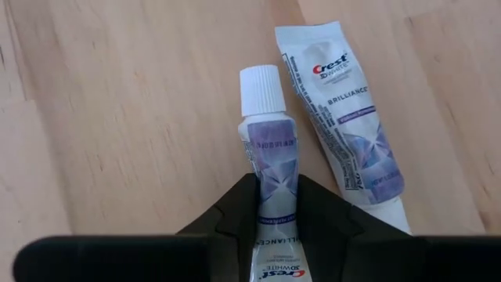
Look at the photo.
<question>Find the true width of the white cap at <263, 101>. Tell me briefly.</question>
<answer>Maybe 0.015 m.</answer>
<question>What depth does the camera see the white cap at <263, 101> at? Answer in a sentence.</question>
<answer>I'd estimate 0.091 m.</answer>
